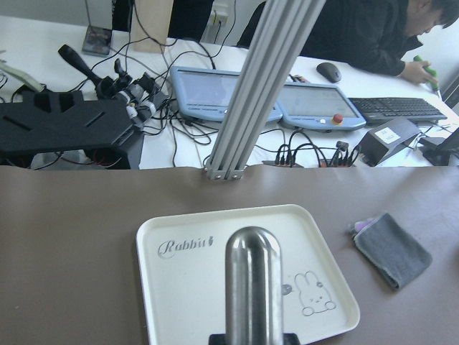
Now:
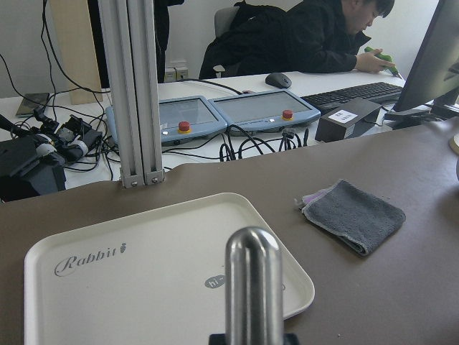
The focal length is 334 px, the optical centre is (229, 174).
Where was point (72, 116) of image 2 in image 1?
[145, 73]
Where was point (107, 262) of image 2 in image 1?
[199, 252]
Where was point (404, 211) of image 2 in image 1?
[432, 256]
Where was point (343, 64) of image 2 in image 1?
[391, 68]
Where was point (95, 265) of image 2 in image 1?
[189, 253]
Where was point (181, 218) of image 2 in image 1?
[256, 221]
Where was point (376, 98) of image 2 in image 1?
[415, 118]
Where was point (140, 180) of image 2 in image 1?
[223, 175]
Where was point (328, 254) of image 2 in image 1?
[369, 281]
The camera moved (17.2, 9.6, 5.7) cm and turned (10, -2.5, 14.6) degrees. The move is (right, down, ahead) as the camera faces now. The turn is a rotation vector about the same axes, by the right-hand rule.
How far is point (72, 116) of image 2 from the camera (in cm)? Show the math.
Match in image 1: (145, 73)
Lens distortion: small
Without the rotation = (145, 73) rotated by (-10, 2.5, -14.6) degrees = (148, 155)
Parallax in x = 148 − 72 = 76 px
Pixels from centre = 148 − 229 = -81 px
Depth = (focal length × move right − pixels from centre × move ahead) / parallax = (334 × 17.2 − (-81) × 5.7) / 76 = (5744.8 − (-461.7)) / 76 = 6206.5 / 76 = 81.7 cm
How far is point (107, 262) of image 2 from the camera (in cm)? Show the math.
Match in image 1: (199, 252)
Lens distortion: small
Without the rotation = (199, 252) rotated by (-10, 2.5, -14.6) degrees = (242, 320)
Parallax in x = 242 − 107 = 135 px
Pixels from centre = 242 − 229 = 13 px
Depth = (focal length × move right − pixels from centre × move ahead) / parallax = (334 × 17.2 − 13 × 5.7) / 135 = (5744.8 − 74.1) / 135 = 5670.7 / 135 = 42.0 cm
